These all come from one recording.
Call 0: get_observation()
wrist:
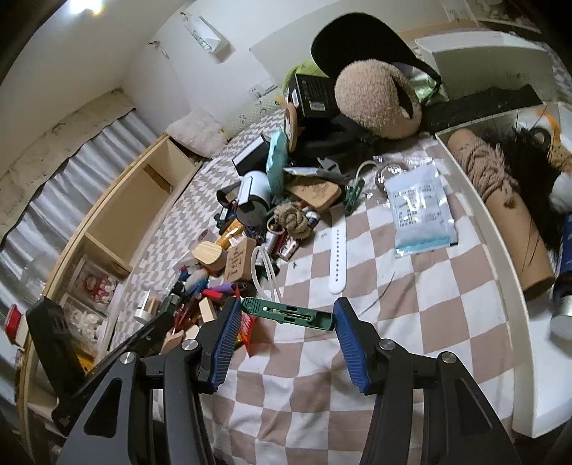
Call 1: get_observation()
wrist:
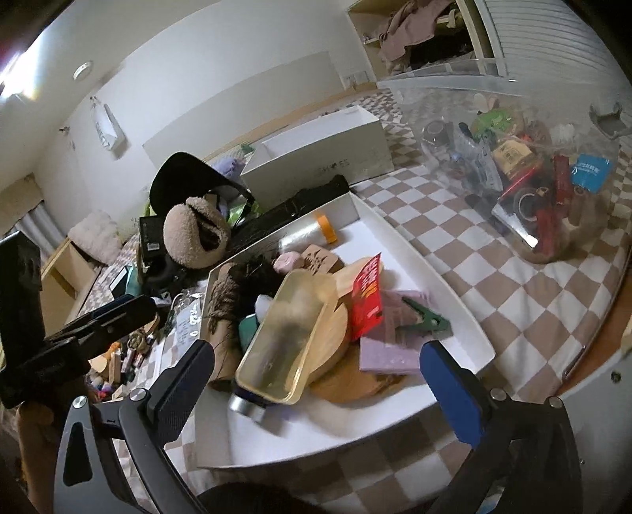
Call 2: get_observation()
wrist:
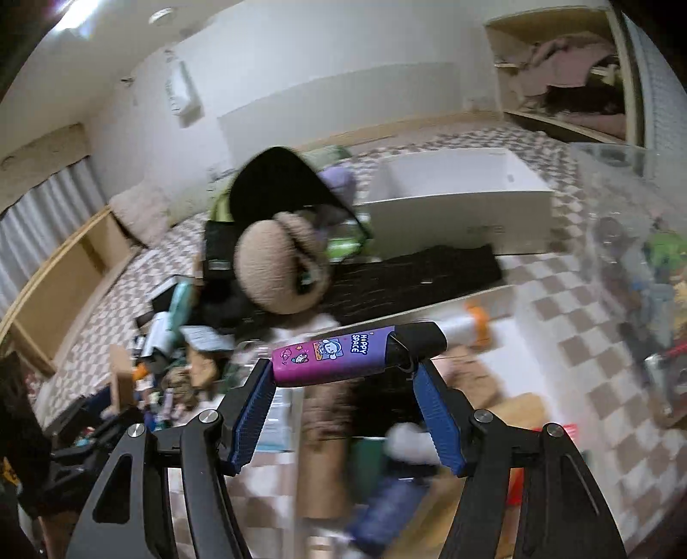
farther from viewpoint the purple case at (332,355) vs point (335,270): Point (335,270).
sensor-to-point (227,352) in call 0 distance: 8.6 centimetres.
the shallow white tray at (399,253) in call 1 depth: 27.5 centimetres.
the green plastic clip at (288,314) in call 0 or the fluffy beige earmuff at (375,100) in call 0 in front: The green plastic clip.
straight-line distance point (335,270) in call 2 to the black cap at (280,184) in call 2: 17.0 centimetres.
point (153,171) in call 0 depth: 112.3 centimetres.
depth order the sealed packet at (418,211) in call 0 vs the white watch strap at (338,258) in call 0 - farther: The white watch strap.
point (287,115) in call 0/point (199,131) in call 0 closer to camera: Point (287,115) in call 0.
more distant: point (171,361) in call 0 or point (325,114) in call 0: Point (325,114) in call 0.
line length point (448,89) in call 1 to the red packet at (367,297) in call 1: 23.4 centimetres.
